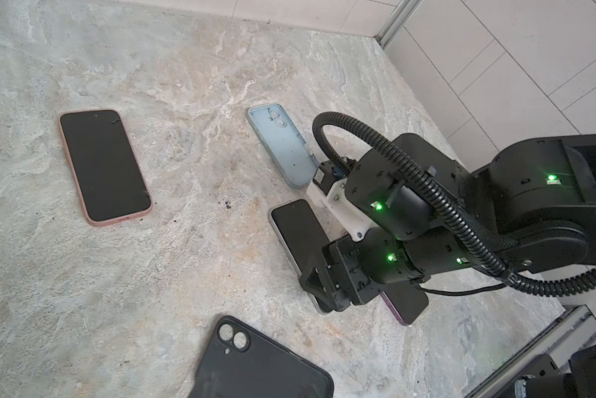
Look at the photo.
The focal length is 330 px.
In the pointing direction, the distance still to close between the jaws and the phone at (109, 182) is 30 centimeters.
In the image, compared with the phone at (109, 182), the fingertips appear lower.
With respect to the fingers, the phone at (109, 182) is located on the left.
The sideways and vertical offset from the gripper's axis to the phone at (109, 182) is 16 centimeters to the left and 7 centimeters down.
